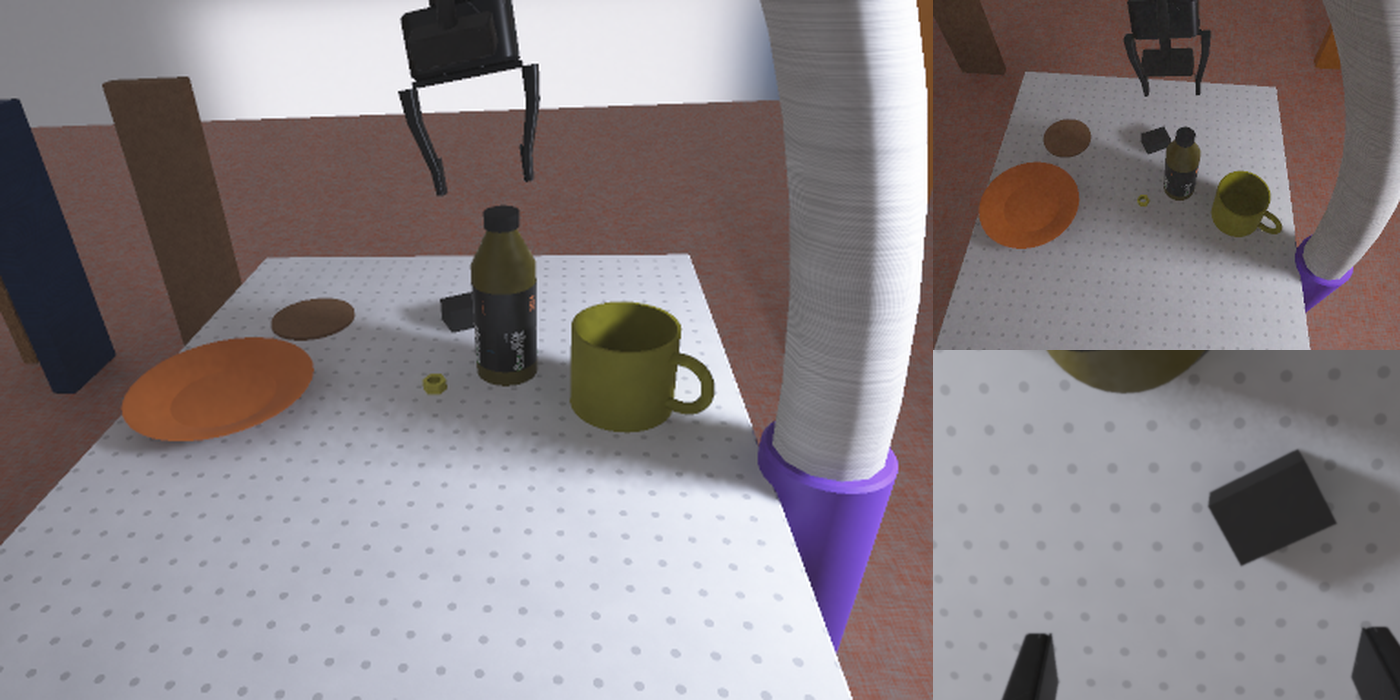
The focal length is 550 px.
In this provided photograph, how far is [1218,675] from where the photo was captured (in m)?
0.318

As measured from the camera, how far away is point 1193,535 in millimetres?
292

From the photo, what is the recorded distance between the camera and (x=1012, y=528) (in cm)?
30.2

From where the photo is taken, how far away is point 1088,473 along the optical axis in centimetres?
28.7
